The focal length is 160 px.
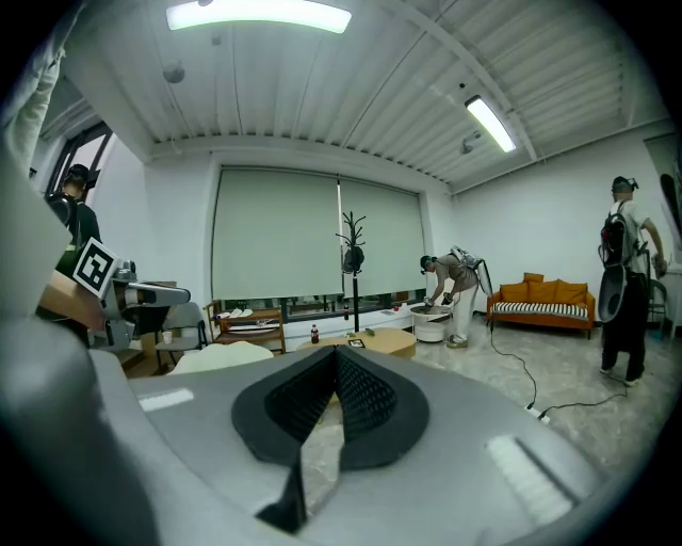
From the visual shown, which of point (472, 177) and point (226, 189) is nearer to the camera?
point (226, 189)

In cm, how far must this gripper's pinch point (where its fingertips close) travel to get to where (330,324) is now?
204.2

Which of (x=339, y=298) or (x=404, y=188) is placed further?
(x=404, y=188)

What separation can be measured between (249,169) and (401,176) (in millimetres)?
2408

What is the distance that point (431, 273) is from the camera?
9.119ft

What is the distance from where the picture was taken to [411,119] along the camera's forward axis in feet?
5.048

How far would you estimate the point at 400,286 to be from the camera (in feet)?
8.665

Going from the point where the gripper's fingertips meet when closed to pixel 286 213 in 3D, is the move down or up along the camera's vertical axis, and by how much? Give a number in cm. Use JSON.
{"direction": "up", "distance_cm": 72.7}

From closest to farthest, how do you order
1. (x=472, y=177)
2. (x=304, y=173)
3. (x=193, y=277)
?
(x=193, y=277)
(x=304, y=173)
(x=472, y=177)

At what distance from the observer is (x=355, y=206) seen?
8.068 feet

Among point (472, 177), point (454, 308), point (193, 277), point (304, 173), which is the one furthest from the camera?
point (472, 177)

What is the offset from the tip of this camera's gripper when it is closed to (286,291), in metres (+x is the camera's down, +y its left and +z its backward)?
(0.319, 0.634, -1.937)

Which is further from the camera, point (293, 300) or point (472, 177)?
point (472, 177)

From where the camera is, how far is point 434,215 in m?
2.809

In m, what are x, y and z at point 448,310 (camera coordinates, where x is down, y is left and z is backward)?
(0.665, -1.573, -1.935)

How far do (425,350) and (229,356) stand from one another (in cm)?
217.1

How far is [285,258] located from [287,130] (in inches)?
68.53

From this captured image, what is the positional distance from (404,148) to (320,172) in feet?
4.548

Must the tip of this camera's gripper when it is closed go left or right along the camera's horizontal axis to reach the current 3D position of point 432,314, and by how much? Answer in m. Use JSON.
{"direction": "right", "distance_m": 1.296}

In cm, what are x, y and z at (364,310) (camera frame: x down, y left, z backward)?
(77.8, -48.6, -254.9)

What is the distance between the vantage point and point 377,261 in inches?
99.08

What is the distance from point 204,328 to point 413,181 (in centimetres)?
370.1

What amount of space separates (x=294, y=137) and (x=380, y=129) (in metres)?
1.180

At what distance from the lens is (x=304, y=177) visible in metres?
2.222

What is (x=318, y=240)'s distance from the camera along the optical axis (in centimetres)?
222.9

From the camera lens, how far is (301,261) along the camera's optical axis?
2133mm

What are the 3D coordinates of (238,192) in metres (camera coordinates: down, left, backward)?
(-0.959, 1.315, -1.902)
